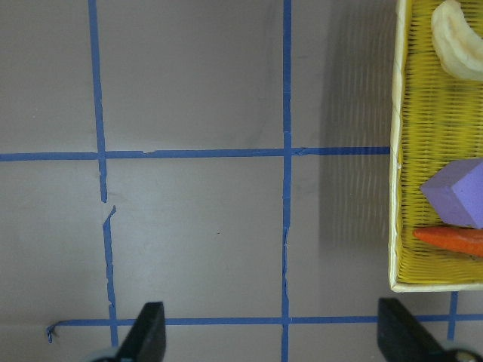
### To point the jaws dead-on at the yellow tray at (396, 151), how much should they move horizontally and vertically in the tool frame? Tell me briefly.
Shift 0.155 m right and 0.068 m up.

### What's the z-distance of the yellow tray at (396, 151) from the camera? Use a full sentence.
Relative to the camera, the yellow tray at (396, 151) sits at a depth of 0.385 m.

